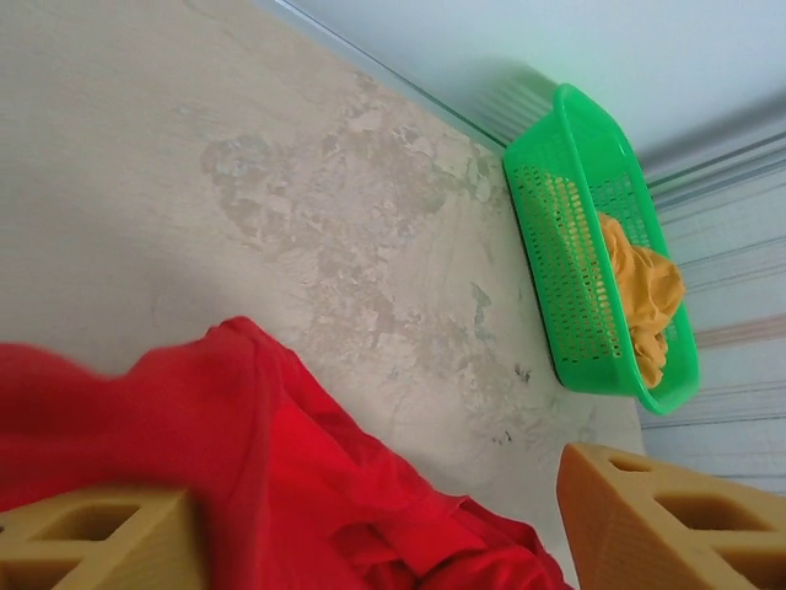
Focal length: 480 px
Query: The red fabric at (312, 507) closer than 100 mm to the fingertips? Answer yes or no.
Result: no
